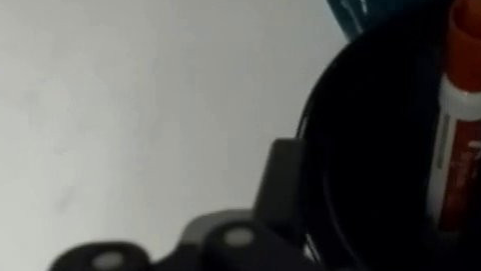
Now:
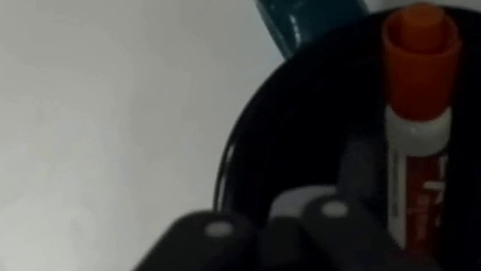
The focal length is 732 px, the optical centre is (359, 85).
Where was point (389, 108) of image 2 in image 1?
[445, 78]
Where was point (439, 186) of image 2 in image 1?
[480, 145]
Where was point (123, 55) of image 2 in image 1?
[185, 8]
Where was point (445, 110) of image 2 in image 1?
out of view
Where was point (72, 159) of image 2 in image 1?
[137, 101]
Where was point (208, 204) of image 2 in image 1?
[258, 147]
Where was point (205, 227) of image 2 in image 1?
on the gripper
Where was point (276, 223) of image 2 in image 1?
on the gripper
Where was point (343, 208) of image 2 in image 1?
on the gripper
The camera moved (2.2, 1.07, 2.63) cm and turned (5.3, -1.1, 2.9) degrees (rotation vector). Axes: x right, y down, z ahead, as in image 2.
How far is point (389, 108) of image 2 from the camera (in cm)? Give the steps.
Same point in image 1: (445, 78)
Lens distortion: small
Corrected for the turn = (445, 78) rotated by (-5.3, 1.1, -2.9) degrees = (461, 141)
Disparity in x = 461 − 389 = 72 px
Pixels from centre = 461 − 359 = 102 px
Depth = (focal length × move right − pixels from centre × move ahead) / disparity = (732 × 2.2 − 102 × 2.63) / 72 = (1610.4 − 268.26) / 72 = 1342.14 / 72 = 18.6 cm
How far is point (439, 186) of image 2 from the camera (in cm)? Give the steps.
Same point in image 1: (480, 145)
Lens distortion: small
Corrected for the turn = (480, 145) rotated by (-5.3, 1.1, -2.9) degrees = (501, 207)
Disparity in x = 501 − 439 = 62 px
Pixels from centre = 501 − 359 = 142 px
Depth = (focal length × move right − pixels from centre × move ahead) / disparity = (732 × 2.2 − 142 × 2.63) / 62 = (1610.4 − 373.46) / 62 = 1236.94 / 62 = 20.0 cm
